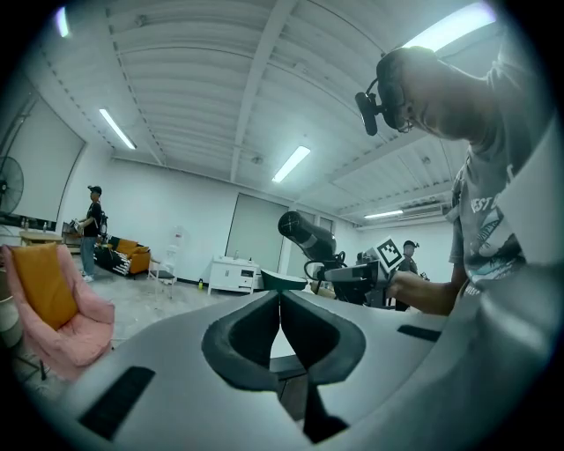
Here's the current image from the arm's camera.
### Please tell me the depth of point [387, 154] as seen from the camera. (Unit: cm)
143.8 cm

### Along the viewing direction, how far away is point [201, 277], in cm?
276.6 cm

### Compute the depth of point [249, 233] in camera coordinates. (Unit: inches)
135.2 in

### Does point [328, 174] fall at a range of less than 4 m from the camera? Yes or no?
Yes

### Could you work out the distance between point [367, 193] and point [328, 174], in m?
1.208 m

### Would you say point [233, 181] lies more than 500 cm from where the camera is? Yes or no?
No

